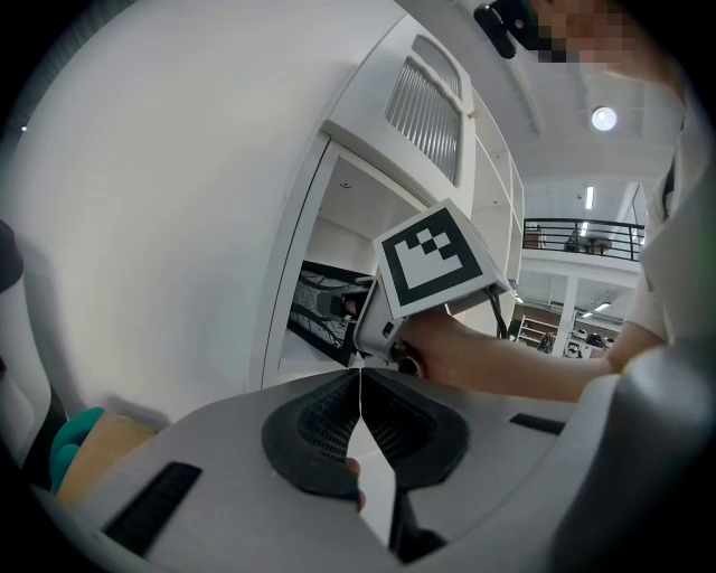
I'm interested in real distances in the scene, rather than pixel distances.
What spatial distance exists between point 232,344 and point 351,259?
1.146 feet

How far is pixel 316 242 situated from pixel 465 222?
35.1 cm

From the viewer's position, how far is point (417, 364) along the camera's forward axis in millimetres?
120

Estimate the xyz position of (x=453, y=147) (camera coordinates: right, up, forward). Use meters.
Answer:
(0.179, 0.266, 0.242)

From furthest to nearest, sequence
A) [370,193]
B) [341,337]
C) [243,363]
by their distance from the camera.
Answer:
[370,193]
[341,337]
[243,363]

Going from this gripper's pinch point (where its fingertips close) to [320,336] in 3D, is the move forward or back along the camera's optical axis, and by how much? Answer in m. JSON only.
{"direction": "forward", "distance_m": 0.108}

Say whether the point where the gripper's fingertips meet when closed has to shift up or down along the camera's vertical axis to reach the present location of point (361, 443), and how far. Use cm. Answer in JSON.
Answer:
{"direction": "down", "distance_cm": 30.5}

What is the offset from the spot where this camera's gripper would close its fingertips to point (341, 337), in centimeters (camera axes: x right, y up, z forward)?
(-2.9, -0.8, 8.8)

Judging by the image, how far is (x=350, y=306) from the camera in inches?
6.17

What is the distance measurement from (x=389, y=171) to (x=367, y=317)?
0.607ft

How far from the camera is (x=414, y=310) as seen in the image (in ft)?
0.312

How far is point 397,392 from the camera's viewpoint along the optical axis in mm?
72

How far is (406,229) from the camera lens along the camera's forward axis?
0.111 metres

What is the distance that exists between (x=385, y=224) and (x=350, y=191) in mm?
113

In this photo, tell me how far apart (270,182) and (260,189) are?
1.2 cm

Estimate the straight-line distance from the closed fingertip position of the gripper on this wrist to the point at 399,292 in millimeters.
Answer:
53

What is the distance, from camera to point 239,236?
13.2 cm

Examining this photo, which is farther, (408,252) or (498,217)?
(498,217)

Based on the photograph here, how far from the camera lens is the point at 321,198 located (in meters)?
0.159

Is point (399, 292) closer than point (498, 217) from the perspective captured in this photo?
Yes

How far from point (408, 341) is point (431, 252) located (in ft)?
0.229

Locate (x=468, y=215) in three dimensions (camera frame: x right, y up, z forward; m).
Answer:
(0.207, 0.135, 0.275)

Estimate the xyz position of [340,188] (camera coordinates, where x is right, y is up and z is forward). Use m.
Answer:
(-0.028, 0.144, 0.227)

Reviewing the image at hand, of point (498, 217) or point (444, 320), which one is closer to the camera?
point (444, 320)

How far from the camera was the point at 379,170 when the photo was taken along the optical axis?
188 mm

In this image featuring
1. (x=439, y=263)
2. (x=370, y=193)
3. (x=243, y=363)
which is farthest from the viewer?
(x=370, y=193)

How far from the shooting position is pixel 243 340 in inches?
5.69
